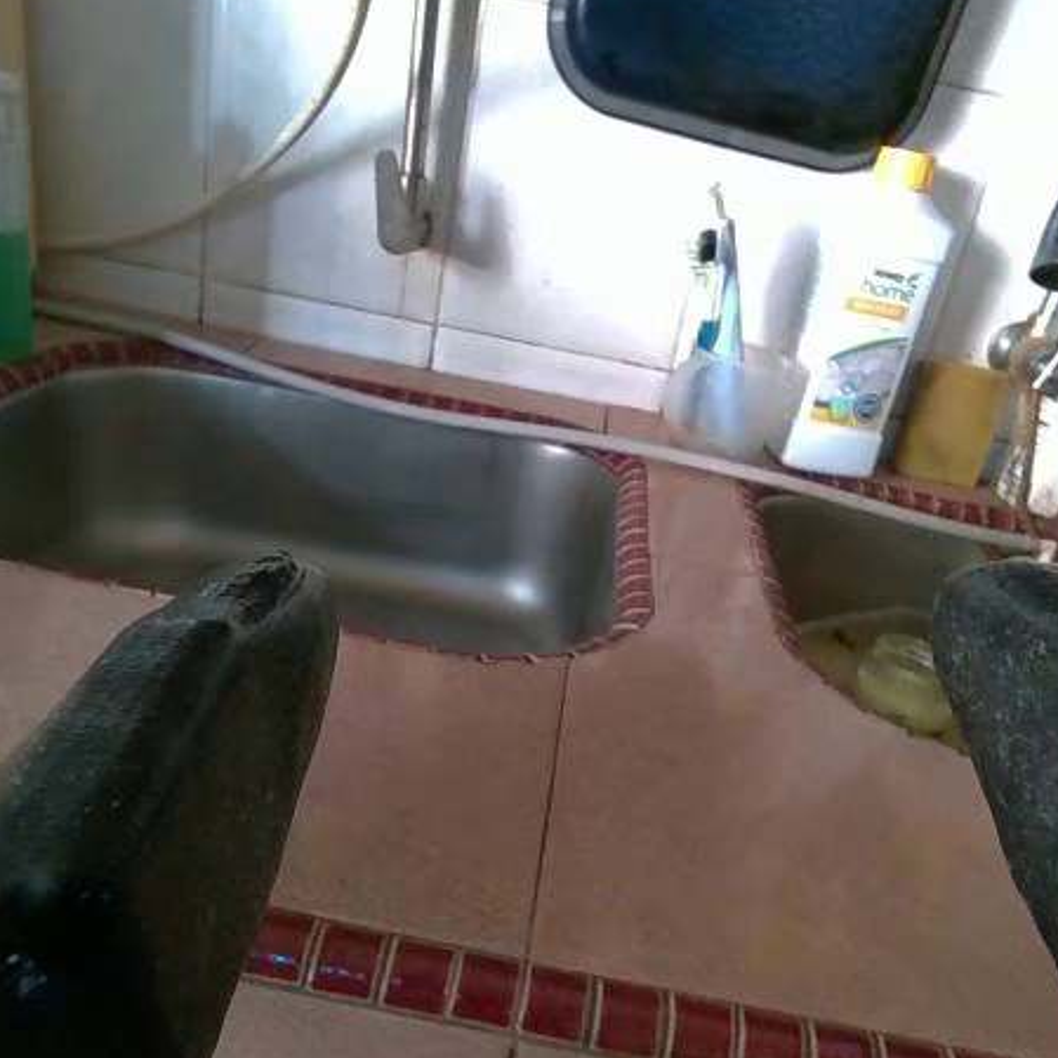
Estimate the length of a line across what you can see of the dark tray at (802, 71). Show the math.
True span ≈ 24.8 cm
Opposite edges: (561, 71), (936, 71)
Span in pixels = 936 − 561 = 375 px
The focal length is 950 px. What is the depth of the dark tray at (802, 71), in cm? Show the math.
Distance from the camera = focal length × true span ÷ span in pixels = 950 × 24.8 ÷ 375 = 62.8 cm
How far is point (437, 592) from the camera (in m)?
0.722
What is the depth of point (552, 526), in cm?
68.5
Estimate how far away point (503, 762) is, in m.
0.333
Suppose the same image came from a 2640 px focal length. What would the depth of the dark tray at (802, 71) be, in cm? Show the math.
Distance from the camera = focal length × true span ÷ span in pixels = 2640 × 24.8 ÷ 375 = 174.6 cm
